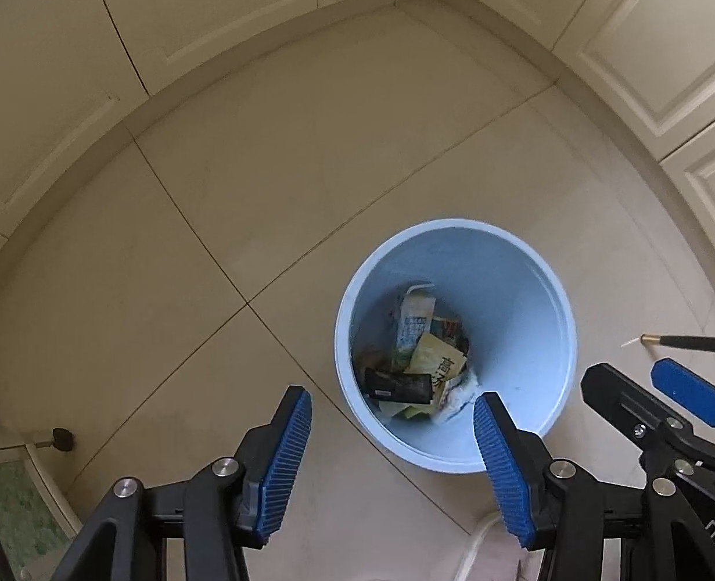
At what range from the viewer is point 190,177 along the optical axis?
55.1 cm

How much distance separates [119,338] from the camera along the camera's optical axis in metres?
0.492

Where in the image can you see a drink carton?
[414, 319]

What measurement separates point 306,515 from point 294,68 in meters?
0.761

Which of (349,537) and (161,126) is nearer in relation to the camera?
(349,537)

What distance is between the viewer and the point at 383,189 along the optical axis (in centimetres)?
57.1

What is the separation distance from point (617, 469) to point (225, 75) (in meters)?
1.062

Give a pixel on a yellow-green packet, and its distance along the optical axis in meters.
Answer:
(439, 366), 0.457 meters

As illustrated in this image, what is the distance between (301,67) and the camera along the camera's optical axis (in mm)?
615

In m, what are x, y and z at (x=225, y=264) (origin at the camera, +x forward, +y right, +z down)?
(0.526, -0.197, -0.040)

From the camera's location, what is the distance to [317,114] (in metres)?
0.593

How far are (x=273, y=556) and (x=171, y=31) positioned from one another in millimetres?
851

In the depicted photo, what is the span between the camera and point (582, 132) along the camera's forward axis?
64.8 centimetres

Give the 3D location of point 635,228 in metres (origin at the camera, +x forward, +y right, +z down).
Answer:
(0.612, 0.581, -0.139)

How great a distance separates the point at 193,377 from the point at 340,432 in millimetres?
226

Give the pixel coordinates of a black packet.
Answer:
(398, 386)

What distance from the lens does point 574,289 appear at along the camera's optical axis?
56.5 centimetres

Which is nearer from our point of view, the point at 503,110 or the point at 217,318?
the point at 217,318

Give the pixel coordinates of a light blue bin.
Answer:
(517, 305)

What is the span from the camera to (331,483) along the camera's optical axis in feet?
1.545

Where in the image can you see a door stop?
[60, 438]
